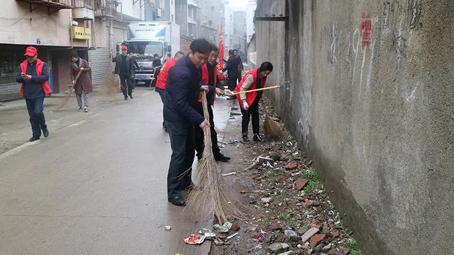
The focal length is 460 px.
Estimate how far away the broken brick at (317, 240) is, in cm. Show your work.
Opposite edges: (310, 246), (324, 234)
True span ~ 16.9 cm
Span in pixels = sqrt((324 - 310)**2 + (246 - 234)**2) = 18 px
Depth = focal length * true span / span in pixels = 460 * 16.9 / 18 = 431.9 cm
